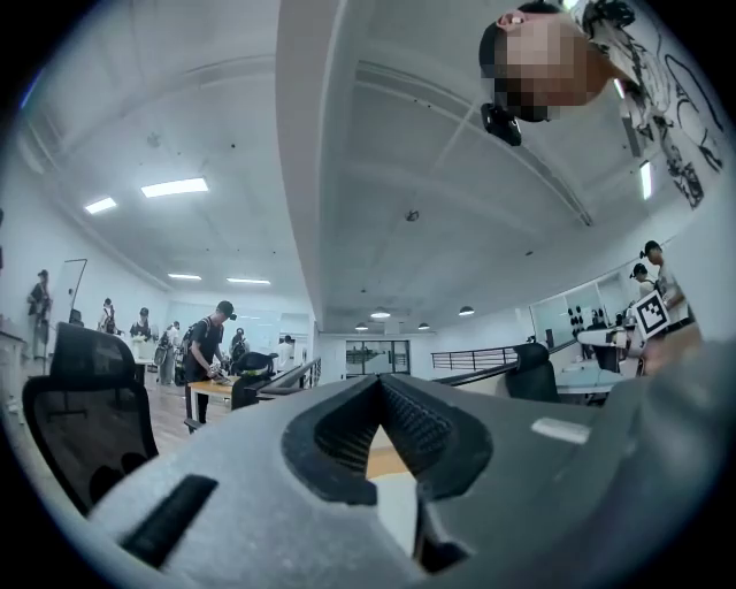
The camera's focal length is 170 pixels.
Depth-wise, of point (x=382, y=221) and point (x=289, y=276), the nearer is point (x=382, y=221).
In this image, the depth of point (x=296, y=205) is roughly 1.09 m.
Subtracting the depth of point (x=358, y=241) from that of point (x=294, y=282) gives 1.63 m.
